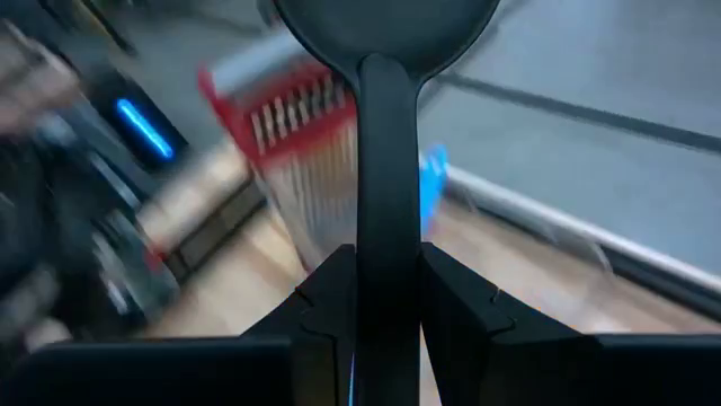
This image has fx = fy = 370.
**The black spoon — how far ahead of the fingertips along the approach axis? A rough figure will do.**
around 0.03 meters

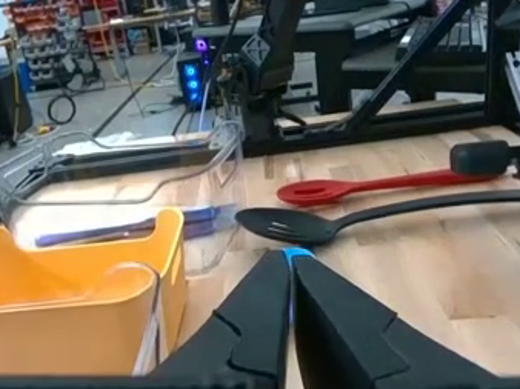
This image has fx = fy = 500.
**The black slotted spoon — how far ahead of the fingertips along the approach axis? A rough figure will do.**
around 0.37 meters

